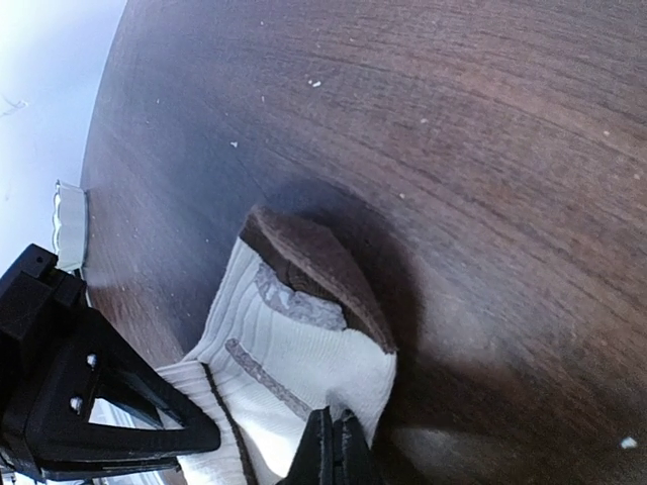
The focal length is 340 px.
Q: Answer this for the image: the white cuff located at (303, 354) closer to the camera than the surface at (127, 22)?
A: Yes
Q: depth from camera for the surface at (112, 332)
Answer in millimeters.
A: That's 123 millimeters.
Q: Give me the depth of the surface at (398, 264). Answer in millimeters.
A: 85 millimeters from the camera.
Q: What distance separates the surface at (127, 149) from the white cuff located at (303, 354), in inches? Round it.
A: roughly 10 inches
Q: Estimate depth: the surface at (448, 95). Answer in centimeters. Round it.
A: Somewhere near 8 centimeters.
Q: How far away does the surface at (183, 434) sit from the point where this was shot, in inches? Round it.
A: The depth is 5 inches.
